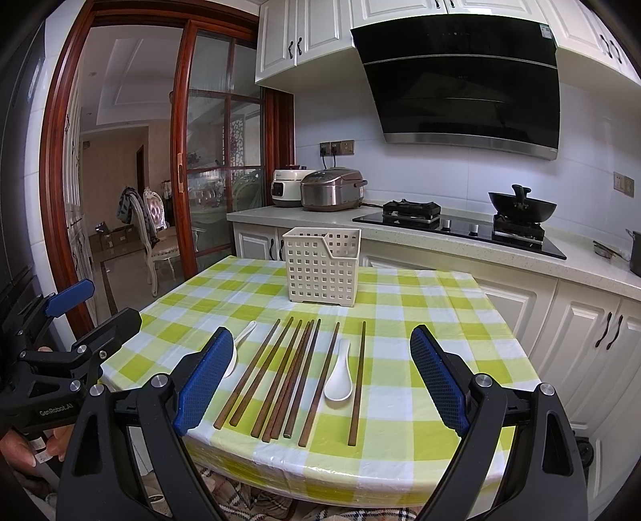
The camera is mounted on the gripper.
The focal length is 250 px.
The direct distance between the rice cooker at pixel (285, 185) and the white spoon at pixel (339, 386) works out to 1222 mm.
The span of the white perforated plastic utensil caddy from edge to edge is 144 mm.
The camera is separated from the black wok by 623 mm.
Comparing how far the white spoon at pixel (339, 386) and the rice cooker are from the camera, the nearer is the white spoon.
